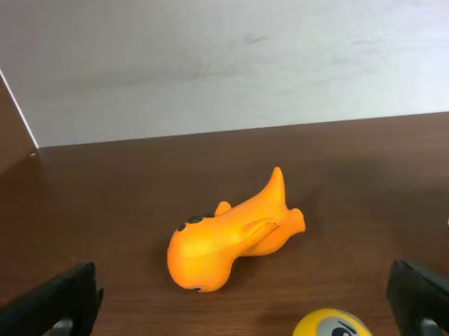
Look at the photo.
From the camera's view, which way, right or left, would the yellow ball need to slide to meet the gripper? left
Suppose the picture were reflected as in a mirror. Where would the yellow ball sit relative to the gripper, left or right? left
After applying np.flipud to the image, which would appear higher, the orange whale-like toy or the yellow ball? the yellow ball
